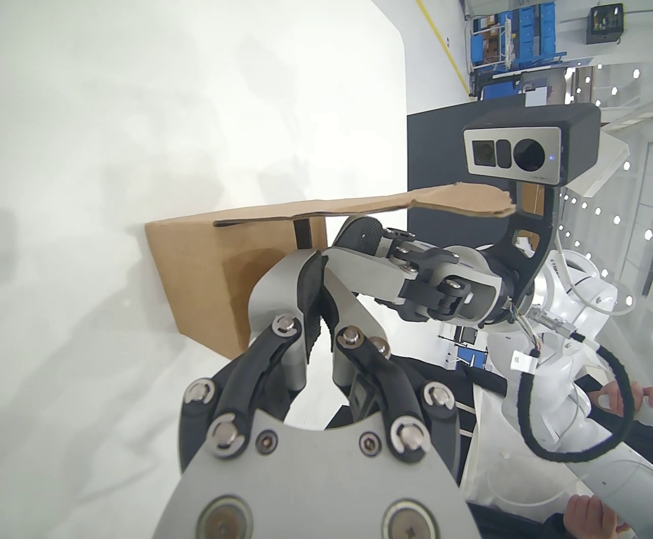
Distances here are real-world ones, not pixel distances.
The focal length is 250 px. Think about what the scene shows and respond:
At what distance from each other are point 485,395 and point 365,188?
0.68 metres

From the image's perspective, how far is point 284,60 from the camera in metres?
0.22

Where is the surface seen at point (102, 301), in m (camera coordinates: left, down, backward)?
(0.126, 0.017, -0.136)

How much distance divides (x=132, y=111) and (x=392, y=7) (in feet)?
8.74

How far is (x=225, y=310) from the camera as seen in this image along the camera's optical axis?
0.12 metres

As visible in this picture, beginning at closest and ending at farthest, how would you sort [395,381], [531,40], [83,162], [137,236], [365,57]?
[395,381] < [83,162] < [137,236] < [365,57] < [531,40]

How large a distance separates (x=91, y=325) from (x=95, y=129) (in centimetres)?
10.9

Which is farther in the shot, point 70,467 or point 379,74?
point 379,74

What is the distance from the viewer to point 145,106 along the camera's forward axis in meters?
0.14

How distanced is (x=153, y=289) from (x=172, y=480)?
0.497 ft

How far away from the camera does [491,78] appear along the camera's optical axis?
16.781ft

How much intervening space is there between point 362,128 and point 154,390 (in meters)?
0.38

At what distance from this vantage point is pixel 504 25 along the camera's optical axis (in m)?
4.42

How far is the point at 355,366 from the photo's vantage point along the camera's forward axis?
0.260 feet

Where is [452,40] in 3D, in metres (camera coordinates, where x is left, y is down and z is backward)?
(-2.067, -3.580, -3.461)

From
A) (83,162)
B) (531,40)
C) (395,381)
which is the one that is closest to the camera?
(395,381)

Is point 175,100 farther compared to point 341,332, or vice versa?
point 175,100

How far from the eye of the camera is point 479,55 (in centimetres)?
487.4

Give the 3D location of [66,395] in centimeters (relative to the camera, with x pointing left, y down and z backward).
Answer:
(14.2, 6.9, -12.5)

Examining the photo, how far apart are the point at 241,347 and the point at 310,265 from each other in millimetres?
60

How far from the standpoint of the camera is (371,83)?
347 millimetres

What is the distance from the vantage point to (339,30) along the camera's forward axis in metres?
0.27

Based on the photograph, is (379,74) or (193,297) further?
(379,74)
